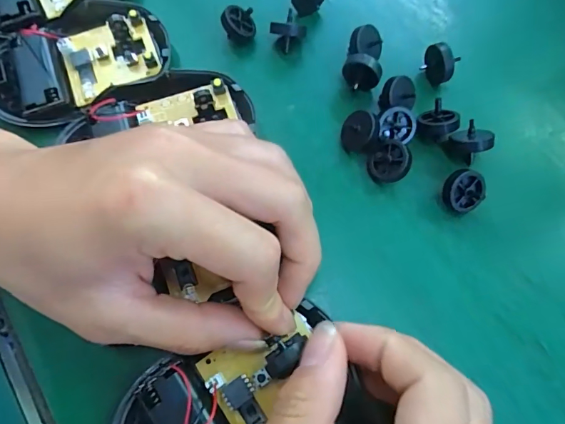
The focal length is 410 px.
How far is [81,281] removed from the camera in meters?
0.126

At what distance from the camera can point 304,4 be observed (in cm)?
23.1

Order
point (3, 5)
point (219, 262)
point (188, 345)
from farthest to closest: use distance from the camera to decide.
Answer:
point (3, 5) > point (188, 345) > point (219, 262)

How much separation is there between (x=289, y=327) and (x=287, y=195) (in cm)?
5.3

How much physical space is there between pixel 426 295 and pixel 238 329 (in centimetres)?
8.8

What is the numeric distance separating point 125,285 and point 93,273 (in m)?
0.013

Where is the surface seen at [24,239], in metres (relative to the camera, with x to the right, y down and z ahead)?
(-0.079, 0.008, 0.124)

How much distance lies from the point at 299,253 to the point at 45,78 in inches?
6.27

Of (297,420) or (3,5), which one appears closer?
(297,420)

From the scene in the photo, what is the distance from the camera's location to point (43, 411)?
0.172 metres

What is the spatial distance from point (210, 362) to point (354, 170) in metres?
0.111

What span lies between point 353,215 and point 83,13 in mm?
181

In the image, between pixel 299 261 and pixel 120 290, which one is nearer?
pixel 120 290

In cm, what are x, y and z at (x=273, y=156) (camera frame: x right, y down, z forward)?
(-0.3, -2.1, 15.4)

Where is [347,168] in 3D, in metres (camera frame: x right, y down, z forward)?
(0.033, -0.022, 0.205)

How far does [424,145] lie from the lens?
209 millimetres

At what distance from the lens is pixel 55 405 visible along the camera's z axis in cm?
17.3

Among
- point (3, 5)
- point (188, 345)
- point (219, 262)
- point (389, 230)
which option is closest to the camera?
point (219, 262)

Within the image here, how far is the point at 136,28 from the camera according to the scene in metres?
0.223

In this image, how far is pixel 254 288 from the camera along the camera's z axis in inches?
5.28

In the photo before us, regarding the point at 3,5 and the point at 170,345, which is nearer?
the point at 170,345

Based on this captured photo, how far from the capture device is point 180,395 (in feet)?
0.517

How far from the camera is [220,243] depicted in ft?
0.402
